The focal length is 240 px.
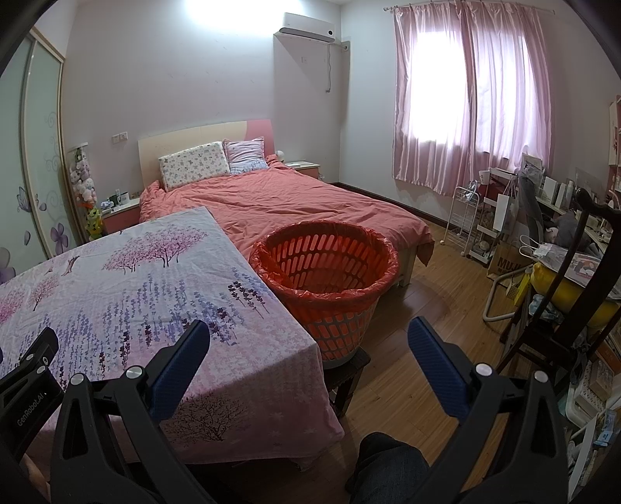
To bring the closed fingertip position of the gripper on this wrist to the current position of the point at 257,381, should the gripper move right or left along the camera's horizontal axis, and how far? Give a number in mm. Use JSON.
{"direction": "left", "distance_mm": 56}

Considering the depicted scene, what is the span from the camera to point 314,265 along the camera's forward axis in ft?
1.925

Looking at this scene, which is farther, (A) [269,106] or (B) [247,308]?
(A) [269,106]

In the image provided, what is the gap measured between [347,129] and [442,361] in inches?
133.22

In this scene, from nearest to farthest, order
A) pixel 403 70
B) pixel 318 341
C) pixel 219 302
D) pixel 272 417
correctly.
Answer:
1. pixel 272 417
2. pixel 219 302
3. pixel 318 341
4. pixel 403 70

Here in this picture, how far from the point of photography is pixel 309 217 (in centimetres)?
123.1

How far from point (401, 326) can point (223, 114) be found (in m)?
2.488

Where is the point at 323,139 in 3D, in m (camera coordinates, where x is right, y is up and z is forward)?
(0.180, 1.519, 2.951)

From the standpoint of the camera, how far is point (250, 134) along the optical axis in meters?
2.288

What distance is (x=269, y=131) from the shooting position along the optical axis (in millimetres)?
2398

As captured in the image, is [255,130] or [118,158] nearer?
[118,158]

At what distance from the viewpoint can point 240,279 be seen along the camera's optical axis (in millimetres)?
343

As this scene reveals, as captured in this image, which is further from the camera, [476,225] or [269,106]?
[269,106]

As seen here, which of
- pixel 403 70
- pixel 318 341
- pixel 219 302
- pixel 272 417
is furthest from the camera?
pixel 403 70

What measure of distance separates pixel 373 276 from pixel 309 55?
3092mm

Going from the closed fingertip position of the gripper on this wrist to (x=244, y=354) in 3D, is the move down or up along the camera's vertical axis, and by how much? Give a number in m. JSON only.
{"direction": "down", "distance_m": 0.072}

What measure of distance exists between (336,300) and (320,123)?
119.94 inches

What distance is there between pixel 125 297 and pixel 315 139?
3044 millimetres

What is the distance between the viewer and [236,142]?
7.203 feet

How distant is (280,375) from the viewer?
0.765 ft

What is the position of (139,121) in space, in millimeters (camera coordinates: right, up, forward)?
(-1632, 1262, 1601)

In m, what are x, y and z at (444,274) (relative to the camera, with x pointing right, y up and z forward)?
(0.979, -0.156, 1.551)

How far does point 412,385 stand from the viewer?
2.785 feet

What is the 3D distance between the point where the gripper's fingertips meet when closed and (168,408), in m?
0.088

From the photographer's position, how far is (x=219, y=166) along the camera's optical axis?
205.5 cm

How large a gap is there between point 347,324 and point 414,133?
8.163 feet

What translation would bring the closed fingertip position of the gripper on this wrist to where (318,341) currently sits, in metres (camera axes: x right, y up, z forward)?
(0.014, -0.118, 0.270)
